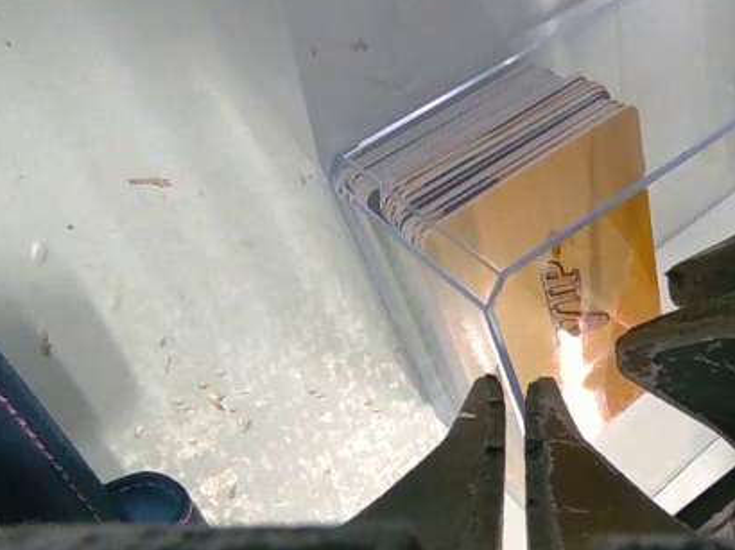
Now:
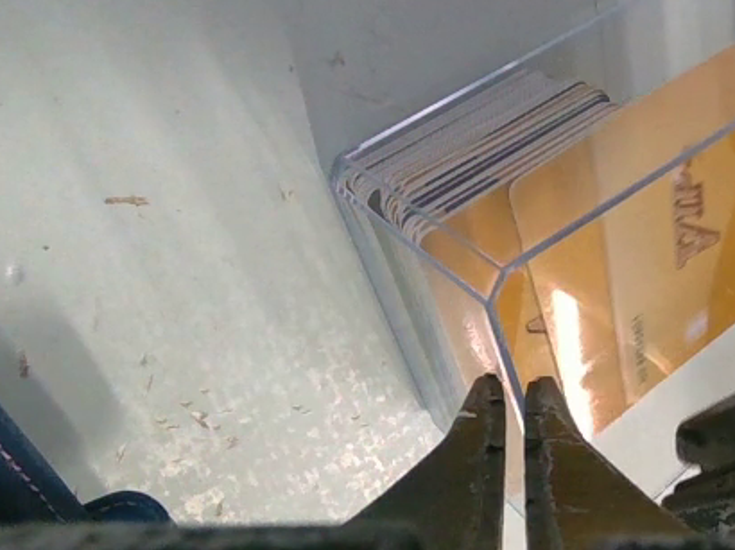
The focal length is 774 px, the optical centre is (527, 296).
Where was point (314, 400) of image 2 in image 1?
[328, 385]
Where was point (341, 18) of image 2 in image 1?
[362, 3]
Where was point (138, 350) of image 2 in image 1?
[158, 331]
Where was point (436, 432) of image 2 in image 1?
[441, 427]
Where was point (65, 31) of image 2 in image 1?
[93, 10]
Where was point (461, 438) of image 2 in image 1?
on the gripper
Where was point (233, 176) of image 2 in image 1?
[254, 159]
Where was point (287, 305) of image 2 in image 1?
[304, 289]
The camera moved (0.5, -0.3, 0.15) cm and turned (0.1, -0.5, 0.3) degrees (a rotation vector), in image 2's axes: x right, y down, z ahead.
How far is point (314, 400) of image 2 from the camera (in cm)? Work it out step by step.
Same point in image 1: (328, 385)
Lens distortion: small
Corrected for the turn = (328, 385) rotated by (-0.1, 0.5, -0.3) degrees = (336, 387)
Disparity in x = 336 - 314 = 22 px
Pixels from centre = 336 - 527 = -191 px
Depth = (focal length × move right - pixels from centre × move ahead) / disparity = (774 × 0.5 - (-191) × 0.15) / 22 = (387 - (-28.65)) / 22 = 415.65 / 22 = 18.9 cm
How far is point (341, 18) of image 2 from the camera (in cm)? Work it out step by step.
Same point in image 1: (362, 3)
Lens distortion: small
Corrected for the turn = (362, 3) rotated by (-0.1, 0.5, -0.3) degrees = (368, 6)
Disparity in x = 368 - 341 = 27 px
Pixels from centre = 368 - 527 = -159 px
Depth = (focal length × move right - pixels from centre × move ahead) / disparity = (774 × 0.5 - (-159) × 0.15) / 27 = (387 - (-23.85)) / 27 = 410.85 / 27 = 15.2 cm
